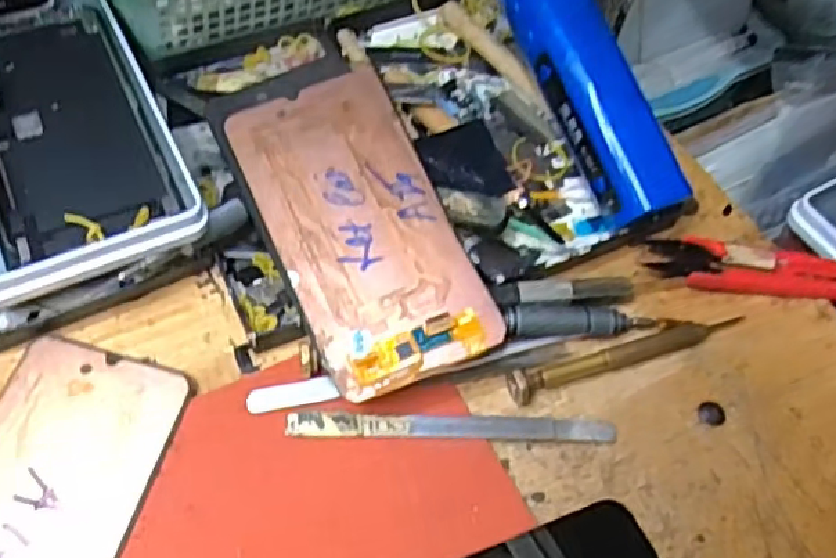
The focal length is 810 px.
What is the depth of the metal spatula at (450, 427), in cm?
31.2
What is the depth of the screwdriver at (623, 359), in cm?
33.0
